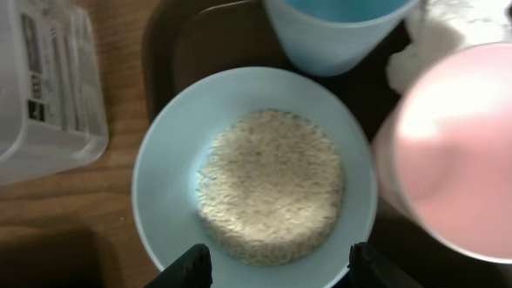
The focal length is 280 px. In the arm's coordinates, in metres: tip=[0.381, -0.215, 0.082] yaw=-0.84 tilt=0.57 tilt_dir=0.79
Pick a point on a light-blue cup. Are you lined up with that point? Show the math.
Light-blue cup: at (329, 30)
Going straight down, the gripper lands at: (283, 227)
Gap right in the picture: about 0.019 m
Gap up in the picture: about 0.085 m
Picture right, in the arm's axes = (cos(yaw), sin(yaw)) = (cos(-0.84), sin(-0.84)) = (0.667, -0.745)
Picture up, in the arm's axes = (-sin(yaw), cos(yaw)) = (0.745, 0.667)
Move = gap right * picture right + gap up * picture up = 0.019 * (0.667, -0.745) + 0.085 * (0.745, 0.667) = (0.076, 0.043) m
Target = tip + move = (0.381, -0.215) + (0.076, 0.043) = (0.457, -0.172) m
Length of the move = sqrt(0.076^2 + 0.043^2) = 0.087 m
Lined up (within 0.02 m)? 0.087 >= 0.02, so no
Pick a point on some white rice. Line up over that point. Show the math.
White rice: at (270, 184)
Going straight down, the gripper lands at: (283, 227)
Gap right in the picture: about -0.009 m
Gap up in the picture: about 0.026 m
Picture right, in the arm's axes = (cos(yaw), sin(yaw)) = (cos(-0.84), sin(-0.84)) = (0.667, -0.745)
Picture up, in the arm's axes = (-sin(yaw), cos(yaw)) = (0.745, 0.667)
Move = gap right * picture right + gap up * picture up = -0.009 * (0.667, -0.745) + 0.026 * (0.745, 0.667) = (0.013, 0.024) m
Target = tip + move = (0.381, -0.215) + (0.013, 0.024) = (0.394, -0.191) m
Length of the move = sqrt(0.013^2 + 0.024^2) = 0.027 m
Lined up to begin with (within 0.02 m)? 0.027 >= 0.02, so no
